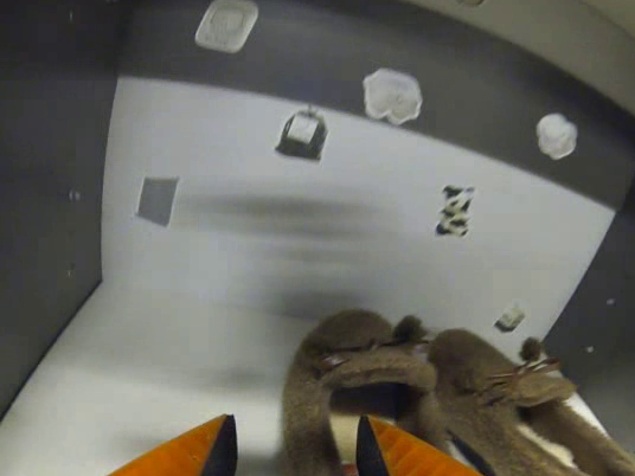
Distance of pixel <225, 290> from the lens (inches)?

13.7 in.

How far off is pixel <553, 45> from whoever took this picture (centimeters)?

25.1 cm.

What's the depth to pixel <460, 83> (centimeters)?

27.2 cm.

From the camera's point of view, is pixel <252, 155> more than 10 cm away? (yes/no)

Yes.

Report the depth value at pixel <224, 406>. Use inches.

9.1 in.

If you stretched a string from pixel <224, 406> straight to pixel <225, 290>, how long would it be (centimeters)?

14.0 cm.

